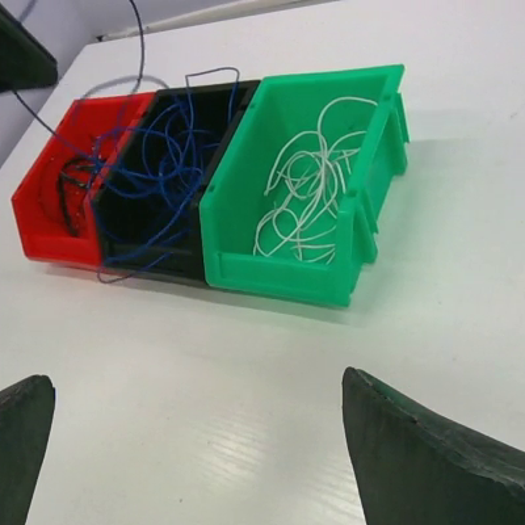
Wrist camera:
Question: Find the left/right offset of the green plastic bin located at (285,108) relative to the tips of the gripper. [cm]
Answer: 6.8 cm right

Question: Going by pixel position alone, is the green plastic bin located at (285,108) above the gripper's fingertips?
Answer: Yes

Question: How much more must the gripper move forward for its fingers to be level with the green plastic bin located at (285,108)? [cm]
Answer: Approx. 34.2 cm

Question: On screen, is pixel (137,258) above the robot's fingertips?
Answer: Yes

